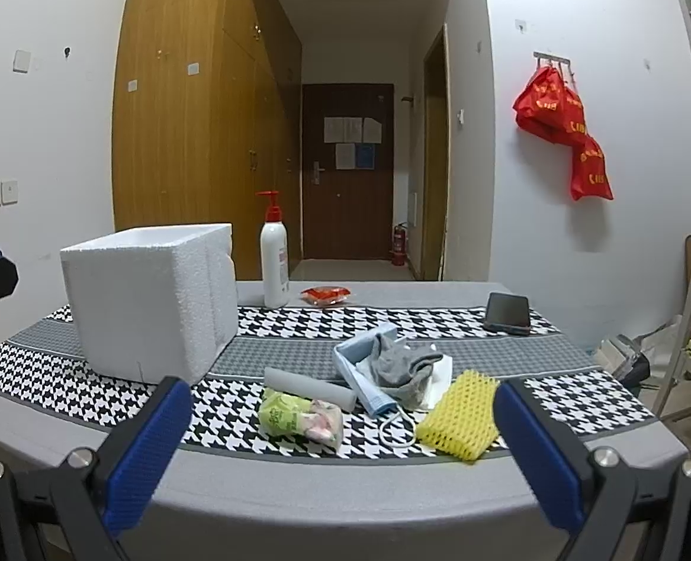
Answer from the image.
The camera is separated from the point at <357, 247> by 4.21 m.
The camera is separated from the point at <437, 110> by 2.73 m.
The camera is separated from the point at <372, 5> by 2.58 m.
